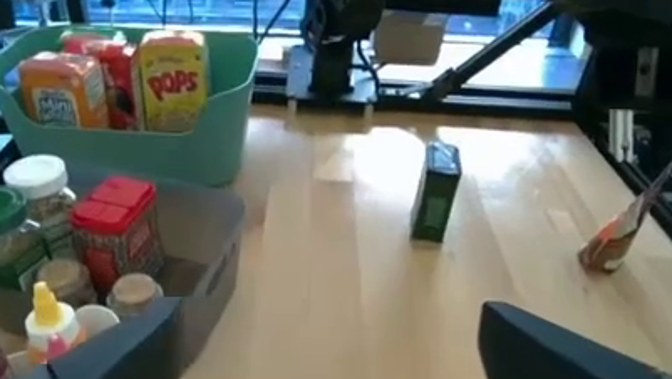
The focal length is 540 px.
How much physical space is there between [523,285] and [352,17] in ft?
1.30

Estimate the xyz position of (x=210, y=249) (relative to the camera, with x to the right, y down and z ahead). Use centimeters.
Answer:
(-11.5, 5.4, 48.3)

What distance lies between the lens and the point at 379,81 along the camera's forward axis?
81.9cm

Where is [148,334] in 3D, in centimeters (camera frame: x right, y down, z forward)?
(-3.0, 2.3, 8.3)

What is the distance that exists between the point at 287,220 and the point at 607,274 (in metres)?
0.31

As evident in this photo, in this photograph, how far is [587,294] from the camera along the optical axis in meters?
0.51

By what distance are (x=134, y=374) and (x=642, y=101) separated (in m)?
0.33

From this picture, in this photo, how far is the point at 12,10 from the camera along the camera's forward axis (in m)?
3.12

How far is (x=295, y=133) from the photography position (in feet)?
2.35

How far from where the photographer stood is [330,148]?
0.69 metres

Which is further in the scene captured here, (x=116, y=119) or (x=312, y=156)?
(x=312, y=156)

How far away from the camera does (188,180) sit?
1.867 feet

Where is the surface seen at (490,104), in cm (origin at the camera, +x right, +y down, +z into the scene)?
(21.5, -11.8, 80.1)

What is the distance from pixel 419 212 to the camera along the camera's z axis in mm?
533

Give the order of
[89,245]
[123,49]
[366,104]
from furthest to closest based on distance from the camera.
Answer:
[366,104] → [123,49] → [89,245]

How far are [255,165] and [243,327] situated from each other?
0.25 metres

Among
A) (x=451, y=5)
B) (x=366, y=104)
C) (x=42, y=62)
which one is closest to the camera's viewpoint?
(x=42, y=62)

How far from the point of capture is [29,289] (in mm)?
378

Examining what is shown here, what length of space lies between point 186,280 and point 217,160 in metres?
0.15

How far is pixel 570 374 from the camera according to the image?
0.08 m

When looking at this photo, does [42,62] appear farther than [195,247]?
Yes

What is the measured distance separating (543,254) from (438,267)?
11.4cm

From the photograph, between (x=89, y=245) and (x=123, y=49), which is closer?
(x=89, y=245)
